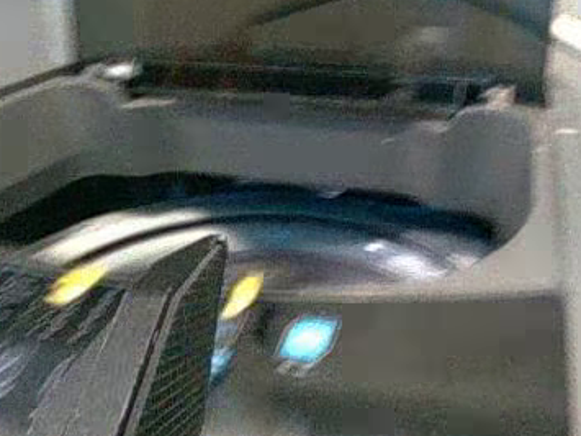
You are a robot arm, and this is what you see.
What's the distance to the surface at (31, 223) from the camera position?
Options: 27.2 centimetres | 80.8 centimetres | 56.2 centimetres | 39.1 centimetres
56.2 centimetres
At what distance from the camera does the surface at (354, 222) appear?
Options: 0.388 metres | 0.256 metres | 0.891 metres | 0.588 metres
0.588 metres
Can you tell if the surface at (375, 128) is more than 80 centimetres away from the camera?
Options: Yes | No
No
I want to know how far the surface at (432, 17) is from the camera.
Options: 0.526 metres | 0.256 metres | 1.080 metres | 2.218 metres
0.526 metres
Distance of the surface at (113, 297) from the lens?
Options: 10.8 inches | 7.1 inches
10.8 inches
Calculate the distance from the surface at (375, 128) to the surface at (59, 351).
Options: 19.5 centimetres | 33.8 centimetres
33.8 centimetres
